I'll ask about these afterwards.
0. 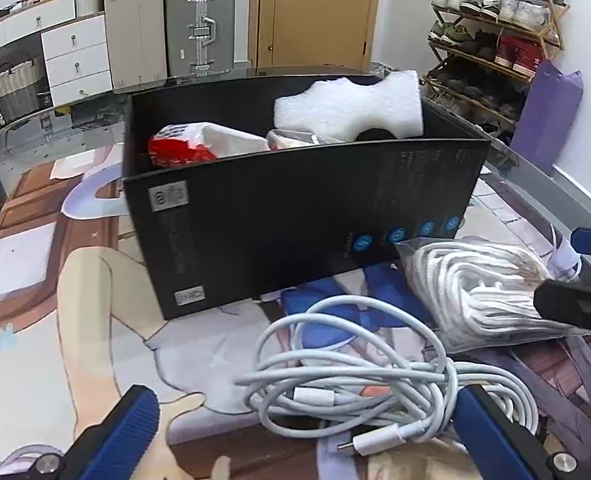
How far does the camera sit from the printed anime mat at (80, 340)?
14.1 centimeters

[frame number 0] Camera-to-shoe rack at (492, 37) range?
129.5 centimeters

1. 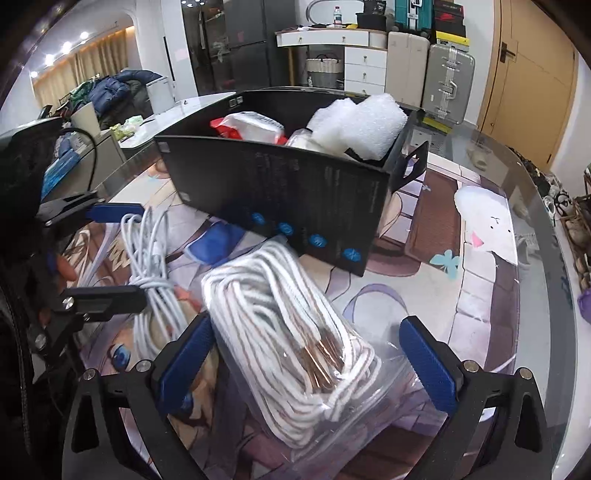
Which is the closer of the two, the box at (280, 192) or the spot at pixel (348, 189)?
The spot at pixel (348, 189)

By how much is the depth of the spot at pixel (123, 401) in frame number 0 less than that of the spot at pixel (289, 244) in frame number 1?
6.2 centimeters

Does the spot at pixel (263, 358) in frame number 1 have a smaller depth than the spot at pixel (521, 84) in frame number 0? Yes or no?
Yes

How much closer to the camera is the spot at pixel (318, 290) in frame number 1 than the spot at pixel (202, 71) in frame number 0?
156.7 centimeters

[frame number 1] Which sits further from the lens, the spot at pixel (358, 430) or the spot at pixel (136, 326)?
The spot at pixel (136, 326)

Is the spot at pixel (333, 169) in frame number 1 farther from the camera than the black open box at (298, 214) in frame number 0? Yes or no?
No

